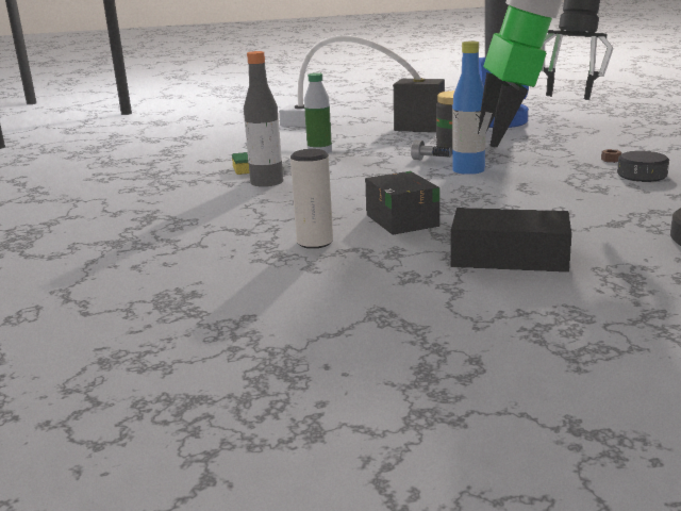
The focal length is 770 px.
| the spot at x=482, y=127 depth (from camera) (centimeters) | 118.6 |
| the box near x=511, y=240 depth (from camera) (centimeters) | 97.6 |
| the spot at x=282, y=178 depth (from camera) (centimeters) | 140.2 |
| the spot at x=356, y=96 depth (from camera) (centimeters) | 214.0 |
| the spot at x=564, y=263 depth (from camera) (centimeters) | 97.2 |
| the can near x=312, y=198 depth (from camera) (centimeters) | 106.1 |
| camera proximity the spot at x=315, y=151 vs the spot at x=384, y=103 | spot at x=315, y=151 |
